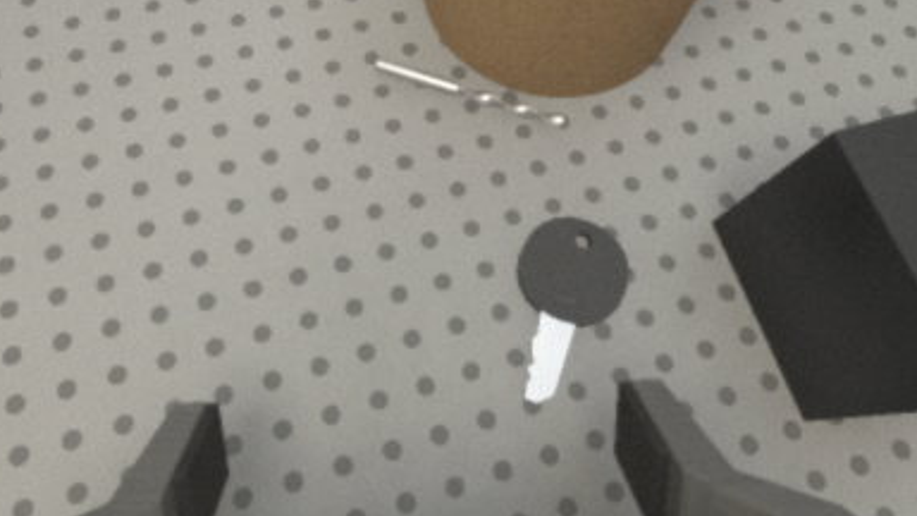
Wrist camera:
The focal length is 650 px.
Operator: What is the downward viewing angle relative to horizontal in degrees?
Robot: 73 degrees
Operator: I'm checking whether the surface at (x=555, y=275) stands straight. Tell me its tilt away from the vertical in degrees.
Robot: 90 degrees
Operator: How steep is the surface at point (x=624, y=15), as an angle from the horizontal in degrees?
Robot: 90 degrees
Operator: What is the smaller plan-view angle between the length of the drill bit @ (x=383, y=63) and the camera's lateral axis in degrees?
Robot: 18 degrees
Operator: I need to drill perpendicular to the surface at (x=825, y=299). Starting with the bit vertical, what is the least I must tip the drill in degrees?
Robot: 90 degrees
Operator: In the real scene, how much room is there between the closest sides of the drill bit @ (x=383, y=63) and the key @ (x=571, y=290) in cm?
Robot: 2.6 cm
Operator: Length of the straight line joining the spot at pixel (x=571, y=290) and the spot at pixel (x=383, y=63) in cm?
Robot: 7.9 cm
